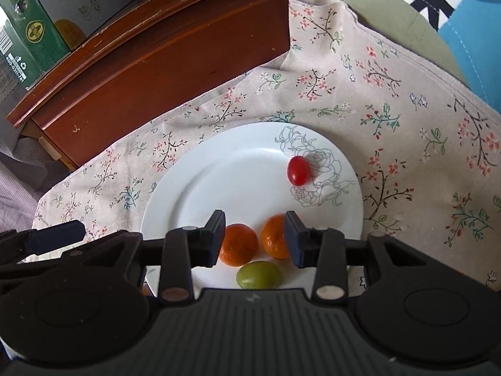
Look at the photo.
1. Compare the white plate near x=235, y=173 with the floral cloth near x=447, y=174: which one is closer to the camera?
floral cloth
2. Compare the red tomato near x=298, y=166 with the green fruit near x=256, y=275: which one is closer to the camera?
green fruit
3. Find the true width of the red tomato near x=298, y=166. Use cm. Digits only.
2.0
